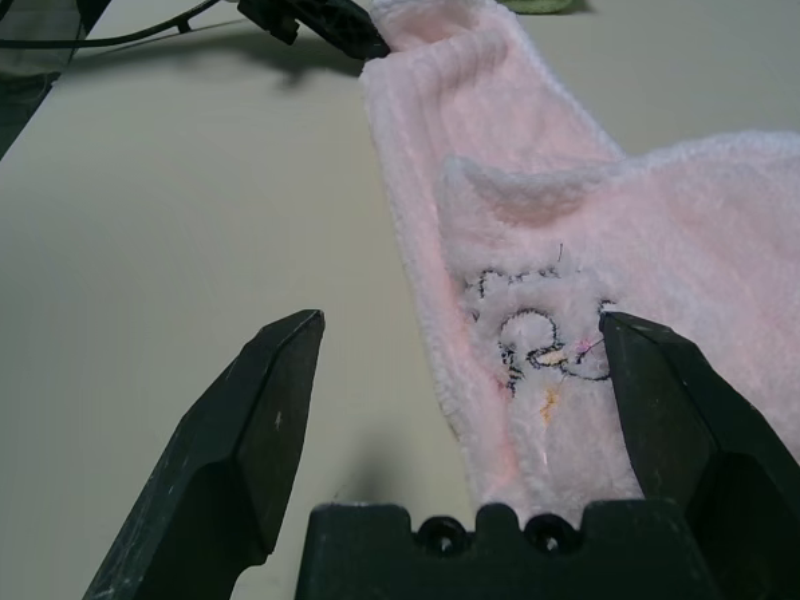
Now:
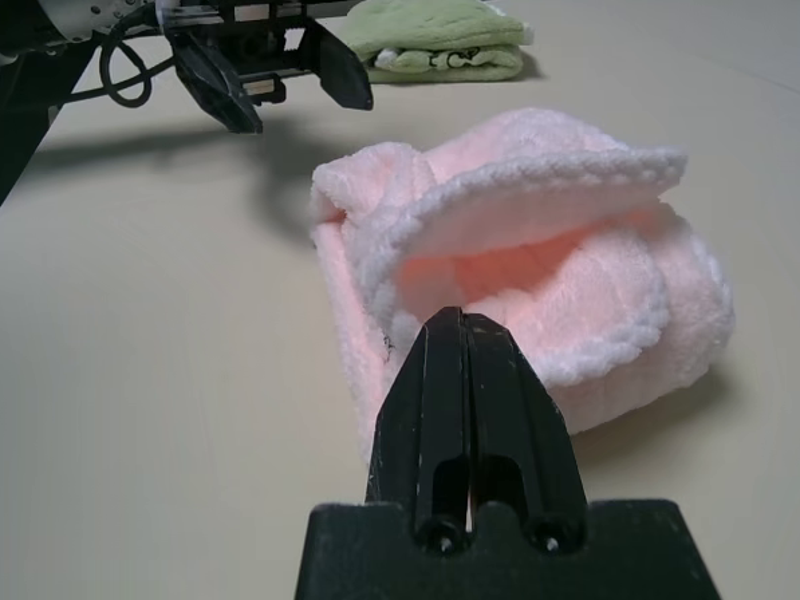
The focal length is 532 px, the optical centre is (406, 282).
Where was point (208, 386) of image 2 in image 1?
[237, 280]
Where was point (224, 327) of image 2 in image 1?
[254, 227]
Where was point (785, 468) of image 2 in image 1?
out of view
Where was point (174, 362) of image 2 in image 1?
[203, 256]
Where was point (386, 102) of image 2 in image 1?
hidden
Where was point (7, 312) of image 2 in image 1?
[36, 202]
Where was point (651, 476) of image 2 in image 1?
hidden
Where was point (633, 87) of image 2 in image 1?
[689, 25]
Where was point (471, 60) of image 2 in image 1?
out of view
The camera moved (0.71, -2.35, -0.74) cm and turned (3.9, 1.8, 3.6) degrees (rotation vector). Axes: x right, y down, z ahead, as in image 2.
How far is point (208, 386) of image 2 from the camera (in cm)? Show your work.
Same point in image 1: (237, 280)
Lens distortion: small
Corrected for the turn = (237, 280) rotated by (-3.9, -1.8, -3.6) degrees = (219, 328)
Shift in y = 328 - 386 = -58 px
Pixels from centre = 328 - 282 = 46 px
Depth = (focal length × move down - pixels from centre × move ahead) / shift = (532 × (-2.35) - 46 × (-0.74)) / (-58) = (-1250.2 - (-34.04)) / (-58) = -1216.16 / (-58) = 21.0 cm
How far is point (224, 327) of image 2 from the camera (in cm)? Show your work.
Same point in image 1: (254, 227)
Lens distortion: small
Corrected for the turn = (254, 227) rotated by (-3.9, -1.8, -3.6) degrees = (234, 273)
Shift in y = 273 - 327 = -54 px
Pixels from centre = 273 - 282 = -9 px
Depth = (focal length × move down - pixels from centre × move ahead) / shift = (532 × (-2.35) - (-9) × (-0.74)) / (-54) = (-1250.2 - 6.66) / (-54) = -1256.86 / (-54) = 23.3 cm
